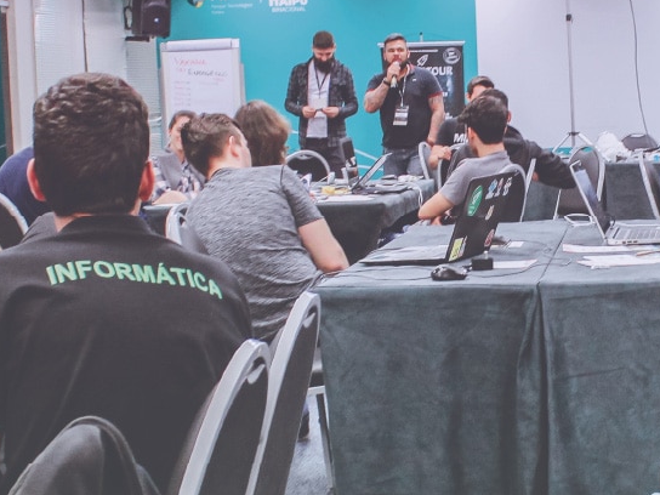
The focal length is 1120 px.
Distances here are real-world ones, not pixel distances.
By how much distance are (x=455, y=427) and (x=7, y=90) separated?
8810mm

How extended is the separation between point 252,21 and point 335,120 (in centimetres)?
491

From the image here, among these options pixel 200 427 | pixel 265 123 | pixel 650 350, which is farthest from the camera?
pixel 265 123

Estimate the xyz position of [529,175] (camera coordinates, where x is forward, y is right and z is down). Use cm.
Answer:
(587, 104, -38)

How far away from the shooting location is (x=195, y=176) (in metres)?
6.76

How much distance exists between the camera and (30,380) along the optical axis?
141 cm

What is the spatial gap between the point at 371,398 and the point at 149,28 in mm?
10037

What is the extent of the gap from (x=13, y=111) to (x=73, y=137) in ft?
31.2

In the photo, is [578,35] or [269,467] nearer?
[269,467]

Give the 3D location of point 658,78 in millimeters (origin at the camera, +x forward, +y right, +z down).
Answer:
(12108, 3533, -1822)

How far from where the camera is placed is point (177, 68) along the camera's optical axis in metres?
12.3

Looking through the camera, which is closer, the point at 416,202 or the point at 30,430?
the point at 30,430

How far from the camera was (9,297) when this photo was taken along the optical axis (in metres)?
1.40

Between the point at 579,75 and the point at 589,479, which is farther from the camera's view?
the point at 579,75

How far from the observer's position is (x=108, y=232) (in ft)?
4.91

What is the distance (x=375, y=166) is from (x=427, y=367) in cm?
403

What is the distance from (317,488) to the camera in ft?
11.8

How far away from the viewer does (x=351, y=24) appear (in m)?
12.9

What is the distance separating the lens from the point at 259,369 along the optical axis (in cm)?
141

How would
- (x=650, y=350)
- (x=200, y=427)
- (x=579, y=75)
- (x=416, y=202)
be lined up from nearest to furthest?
(x=200, y=427)
(x=650, y=350)
(x=416, y=202)
(x=579, y=75)

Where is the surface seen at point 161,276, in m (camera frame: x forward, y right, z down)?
(1.48, -0.22, 0.04)

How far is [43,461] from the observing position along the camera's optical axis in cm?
96

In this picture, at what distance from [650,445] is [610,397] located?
5.7 inches
